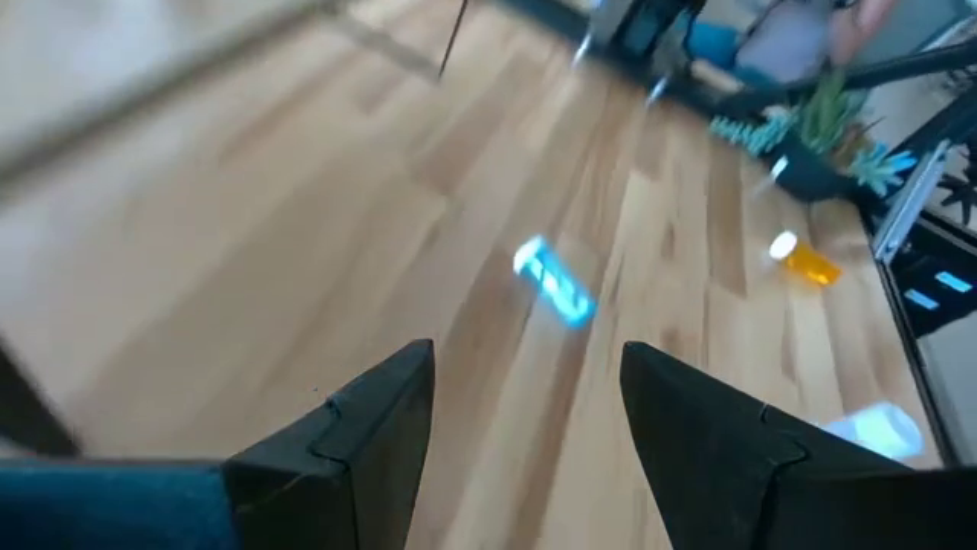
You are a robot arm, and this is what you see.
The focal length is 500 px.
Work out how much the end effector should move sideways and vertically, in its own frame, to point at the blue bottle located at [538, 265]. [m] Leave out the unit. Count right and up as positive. (0.021, -0.052)
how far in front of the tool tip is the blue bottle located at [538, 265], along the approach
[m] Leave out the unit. 0.226
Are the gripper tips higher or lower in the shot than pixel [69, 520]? higher
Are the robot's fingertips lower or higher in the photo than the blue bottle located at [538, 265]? lower
